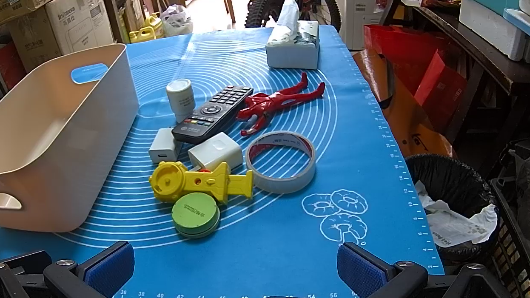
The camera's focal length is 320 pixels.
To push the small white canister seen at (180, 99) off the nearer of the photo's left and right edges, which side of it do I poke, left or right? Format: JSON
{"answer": "right"}
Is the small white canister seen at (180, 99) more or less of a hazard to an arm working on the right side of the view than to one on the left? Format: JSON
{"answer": "less"}
